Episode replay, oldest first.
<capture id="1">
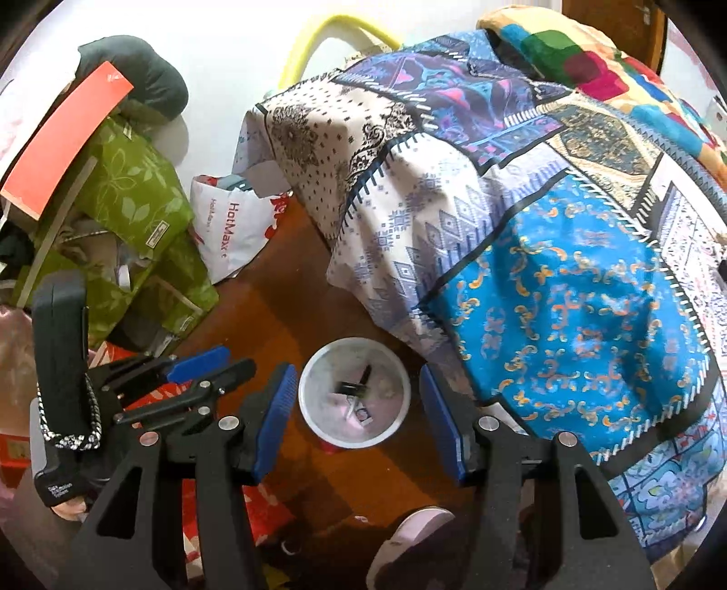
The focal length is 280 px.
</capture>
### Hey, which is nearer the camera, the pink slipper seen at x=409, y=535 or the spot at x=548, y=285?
The spot at x=548, y=285.

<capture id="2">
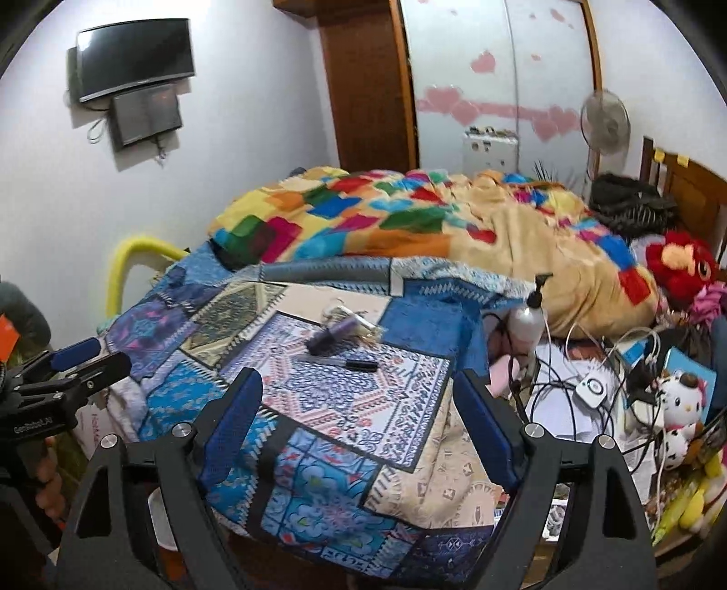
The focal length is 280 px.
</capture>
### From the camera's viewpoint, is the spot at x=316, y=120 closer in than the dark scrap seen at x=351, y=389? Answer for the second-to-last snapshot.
Yep.

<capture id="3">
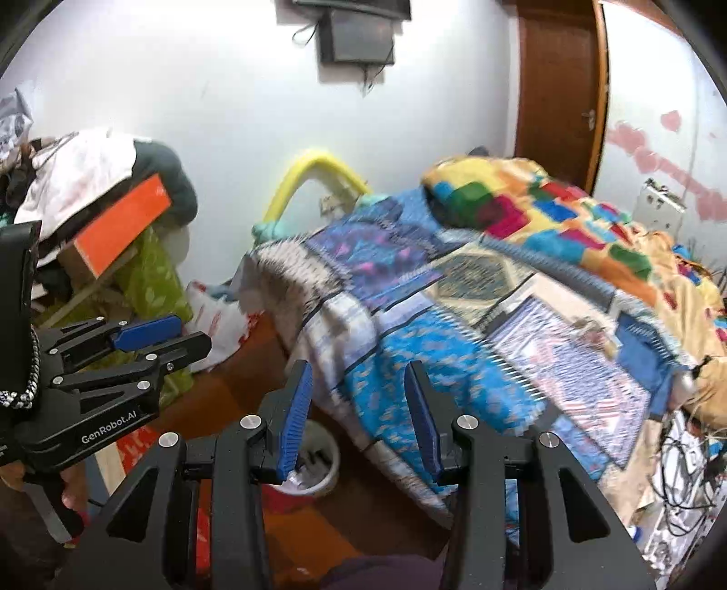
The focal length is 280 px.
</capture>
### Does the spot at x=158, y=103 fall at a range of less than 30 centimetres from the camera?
Nope.

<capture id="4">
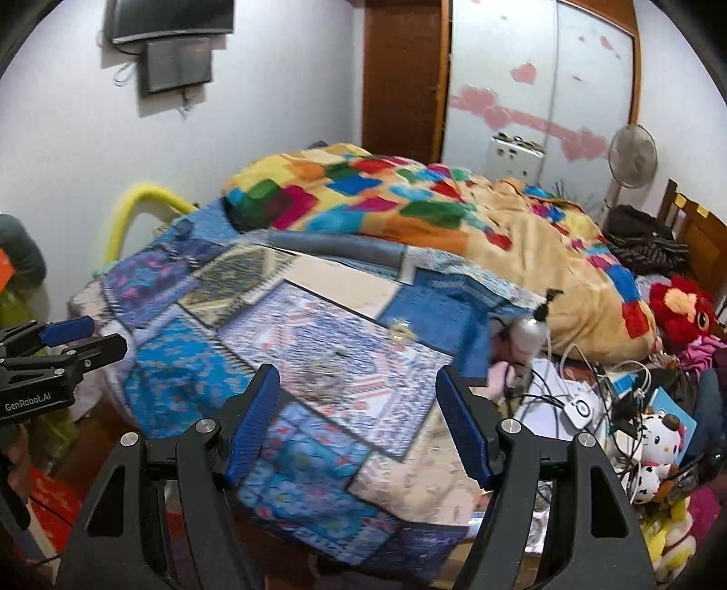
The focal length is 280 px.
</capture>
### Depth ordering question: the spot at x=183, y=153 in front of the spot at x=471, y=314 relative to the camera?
Nope.

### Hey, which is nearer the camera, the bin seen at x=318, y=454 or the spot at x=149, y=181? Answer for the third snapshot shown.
The spot at x=149, y=181.

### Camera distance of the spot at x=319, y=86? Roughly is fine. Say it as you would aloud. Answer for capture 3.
Ninety-seven centimetres.

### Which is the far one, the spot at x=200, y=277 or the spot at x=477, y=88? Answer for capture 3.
The spot at x=477, y=88.

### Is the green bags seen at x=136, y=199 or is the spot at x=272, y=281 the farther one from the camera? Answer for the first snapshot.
The spot at x=272, y=281.

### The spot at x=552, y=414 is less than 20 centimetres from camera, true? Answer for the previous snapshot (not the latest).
Nope.

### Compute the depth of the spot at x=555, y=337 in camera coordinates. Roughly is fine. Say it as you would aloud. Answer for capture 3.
Thirty-eight centimetres.

